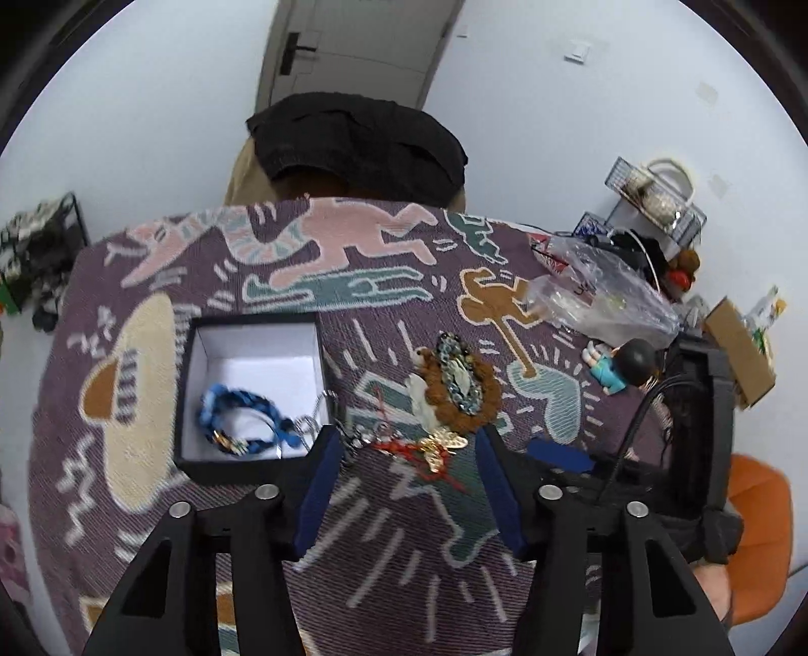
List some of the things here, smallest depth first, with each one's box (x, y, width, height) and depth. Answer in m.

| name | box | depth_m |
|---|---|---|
| blue braided bracelet | [198, 384, 105, 72] | 0.194 |
| brown scrunchie | [419, 348, 82, 87] | 0.253 |
| cardboard box | [174, 313, 154, 171] | 0.260 |
| black haired doll figurine | [582, 339, 75, 56] | 0.320 |
| clear plastic bag | [525, 236, 155, 113] | 0.425 |
| black jacket | [247, 92, 221, 115] | 0.540 |
| wire basket | [572, 212, 37, 26] | 0.684 |

